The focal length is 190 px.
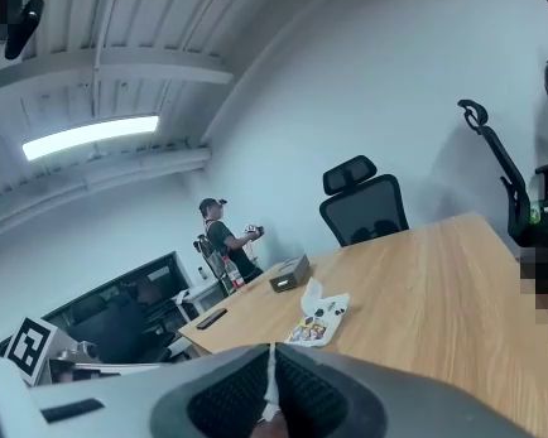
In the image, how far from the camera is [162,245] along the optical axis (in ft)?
8.71

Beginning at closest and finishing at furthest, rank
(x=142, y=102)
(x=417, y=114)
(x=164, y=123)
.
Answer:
(x=417, y=114), (x=142, y=102), (x=164, y=123)

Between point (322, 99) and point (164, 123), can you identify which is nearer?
point (322, 99)

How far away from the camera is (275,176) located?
2.09 meters

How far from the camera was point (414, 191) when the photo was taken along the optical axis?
1.27 m

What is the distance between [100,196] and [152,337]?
2225 mm

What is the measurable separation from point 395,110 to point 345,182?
71.7cm

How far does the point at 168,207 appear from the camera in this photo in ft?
9.37

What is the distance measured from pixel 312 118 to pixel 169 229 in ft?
8.21

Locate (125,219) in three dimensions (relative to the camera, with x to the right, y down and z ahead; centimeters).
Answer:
(-218.3, -7.5, 241.6)

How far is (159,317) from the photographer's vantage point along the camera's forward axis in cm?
230.7

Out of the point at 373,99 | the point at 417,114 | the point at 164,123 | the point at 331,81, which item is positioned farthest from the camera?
the point at 164,123

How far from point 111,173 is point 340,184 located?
245.5 centimetres

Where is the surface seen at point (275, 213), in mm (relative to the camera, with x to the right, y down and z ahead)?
(22, -61, 2229)

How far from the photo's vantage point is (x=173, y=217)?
286.6 centimetres

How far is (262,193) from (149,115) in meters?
1.42

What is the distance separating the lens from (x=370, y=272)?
1.779 ft

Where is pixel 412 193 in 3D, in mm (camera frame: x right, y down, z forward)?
(1043, -225, 1284)

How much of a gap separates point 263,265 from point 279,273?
1.89 m

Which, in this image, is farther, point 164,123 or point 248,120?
point 164,123

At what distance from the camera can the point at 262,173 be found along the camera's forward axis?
7.256ft

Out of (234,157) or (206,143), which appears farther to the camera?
(206,143)

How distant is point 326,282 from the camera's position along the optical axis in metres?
0.63
